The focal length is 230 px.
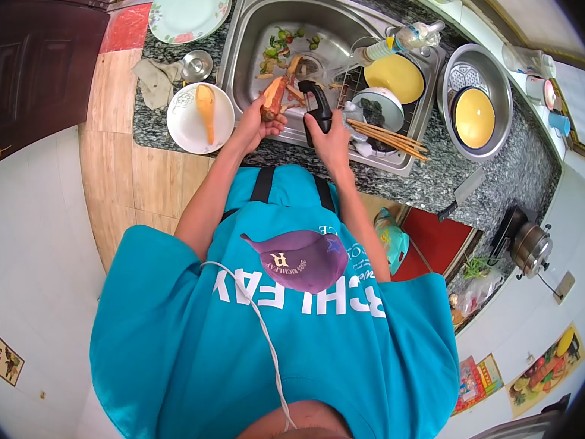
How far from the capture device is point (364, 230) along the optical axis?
406 millimetres

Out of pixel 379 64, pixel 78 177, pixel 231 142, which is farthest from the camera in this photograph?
pixel 78 177

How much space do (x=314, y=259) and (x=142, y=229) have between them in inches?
10.25

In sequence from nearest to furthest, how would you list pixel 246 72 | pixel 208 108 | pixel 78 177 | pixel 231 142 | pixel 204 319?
1. pixel 204 319
2. pixel 231 142
3. pixel 208 108
4. pixel 246 72
5. pixel 78 177

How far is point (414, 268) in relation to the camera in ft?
4.722

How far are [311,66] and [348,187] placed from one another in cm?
45.6

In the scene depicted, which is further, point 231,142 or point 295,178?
point 295,178

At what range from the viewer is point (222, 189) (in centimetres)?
40.7

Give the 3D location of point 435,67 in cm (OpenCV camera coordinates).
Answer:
(40.5, -41.2, 43.4)

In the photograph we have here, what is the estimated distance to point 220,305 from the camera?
0.712ft

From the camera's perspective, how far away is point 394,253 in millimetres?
1279

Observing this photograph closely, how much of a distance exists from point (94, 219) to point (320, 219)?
1994 mm

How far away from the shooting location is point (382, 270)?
0.390 m

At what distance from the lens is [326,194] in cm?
48.6

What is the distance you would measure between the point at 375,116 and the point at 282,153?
0.907 feet

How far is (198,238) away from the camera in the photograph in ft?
1.210

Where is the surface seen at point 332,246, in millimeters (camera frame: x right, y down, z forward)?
(52, 35, 291)

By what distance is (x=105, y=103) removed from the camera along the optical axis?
947mm

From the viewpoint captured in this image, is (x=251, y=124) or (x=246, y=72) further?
(x=246, y=72)

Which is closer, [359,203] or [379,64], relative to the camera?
[359,203]

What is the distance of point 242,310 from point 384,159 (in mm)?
561

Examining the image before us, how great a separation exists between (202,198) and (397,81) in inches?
23.53

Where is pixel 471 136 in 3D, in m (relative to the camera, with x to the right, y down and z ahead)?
(0.497, -0.219, 0.451)
